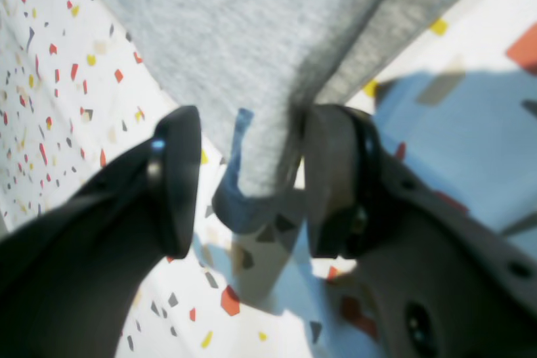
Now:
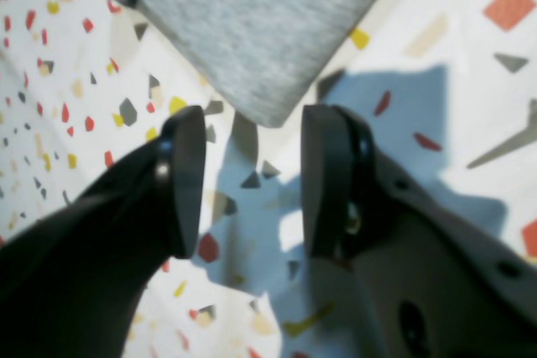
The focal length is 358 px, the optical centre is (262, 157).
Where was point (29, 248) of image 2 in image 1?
on the gripper
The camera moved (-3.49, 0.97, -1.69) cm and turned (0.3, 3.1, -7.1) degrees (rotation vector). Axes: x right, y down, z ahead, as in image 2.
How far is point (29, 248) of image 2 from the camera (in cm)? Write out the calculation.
Match in image 1: it moves with the camera, so can't triangulate
Estimated depth ≈ 6.0 cm
